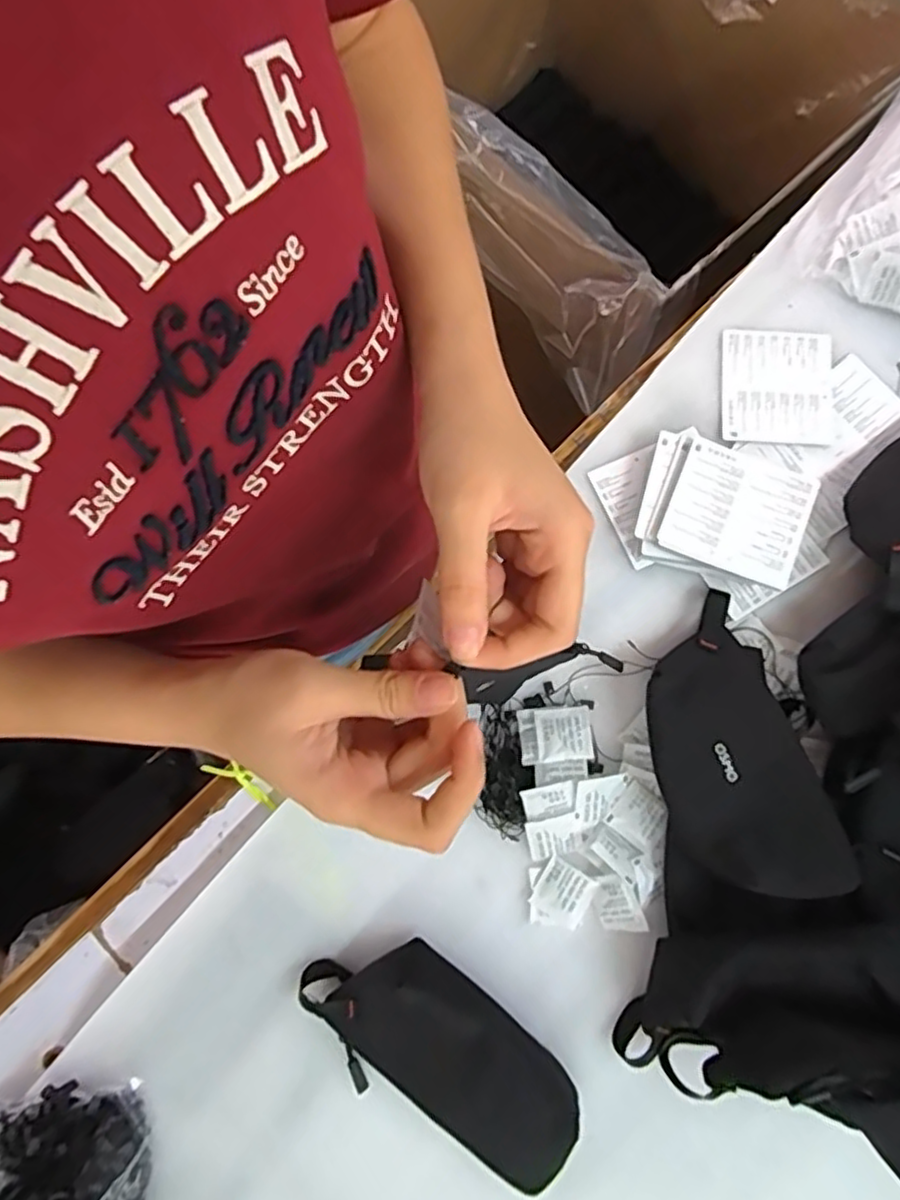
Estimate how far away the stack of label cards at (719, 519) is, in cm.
53.9
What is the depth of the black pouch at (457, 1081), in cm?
47.2
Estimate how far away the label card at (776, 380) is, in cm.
56.8
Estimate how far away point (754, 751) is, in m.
0.467
